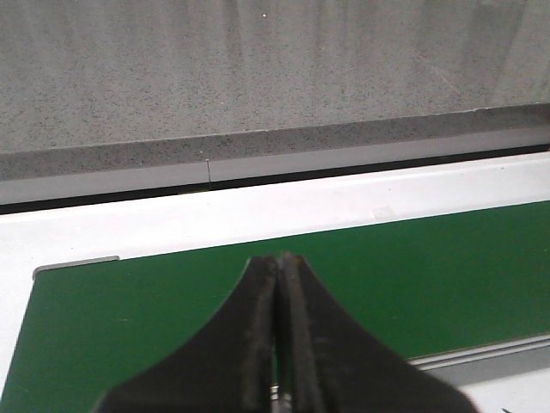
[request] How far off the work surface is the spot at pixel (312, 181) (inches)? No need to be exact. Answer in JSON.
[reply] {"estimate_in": 0}
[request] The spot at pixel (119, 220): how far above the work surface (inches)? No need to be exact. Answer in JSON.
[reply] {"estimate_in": 0}
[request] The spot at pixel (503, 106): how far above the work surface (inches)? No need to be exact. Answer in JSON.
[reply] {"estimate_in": 4}
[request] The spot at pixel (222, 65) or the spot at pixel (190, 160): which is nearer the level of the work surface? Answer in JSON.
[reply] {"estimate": "spot at pixel (190, 160)"}
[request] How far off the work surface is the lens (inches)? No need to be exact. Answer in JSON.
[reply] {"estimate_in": 15}
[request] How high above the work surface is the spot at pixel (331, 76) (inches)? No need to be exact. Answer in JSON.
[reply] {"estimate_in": 4}
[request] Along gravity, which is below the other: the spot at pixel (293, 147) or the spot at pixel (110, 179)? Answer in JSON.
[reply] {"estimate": "spot at pixel (110, 179)"}
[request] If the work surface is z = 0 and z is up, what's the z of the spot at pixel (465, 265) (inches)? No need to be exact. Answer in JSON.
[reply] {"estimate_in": 3}
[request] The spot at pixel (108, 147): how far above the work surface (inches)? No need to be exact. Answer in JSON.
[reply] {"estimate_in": 4}
